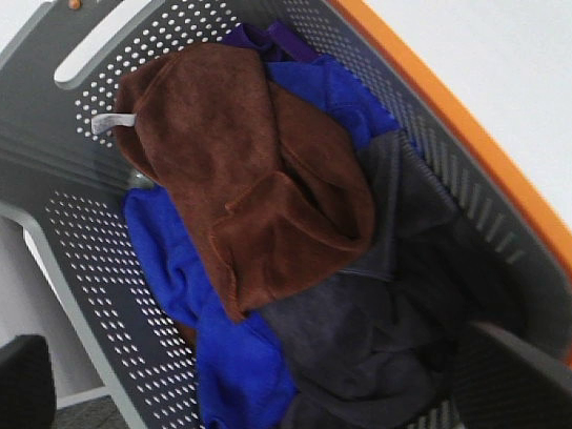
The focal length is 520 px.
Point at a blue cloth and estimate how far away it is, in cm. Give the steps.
Location: (322, 81)
Endpoints: (321, 109), (351, 74)
Apparent span = sqrt((351 - 321)**2 + (109 - 74)**2) = 46 px
Real span ~ 3.4 cm
Distance from the camera = focal length * real span / apparent span = 520 * 3.4 / 46 = 38.4 cm
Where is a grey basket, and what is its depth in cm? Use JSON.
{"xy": [52, 176], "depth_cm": 44.5}
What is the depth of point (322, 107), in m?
0.41
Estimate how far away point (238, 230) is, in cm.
39.4
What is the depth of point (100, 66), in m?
0.43
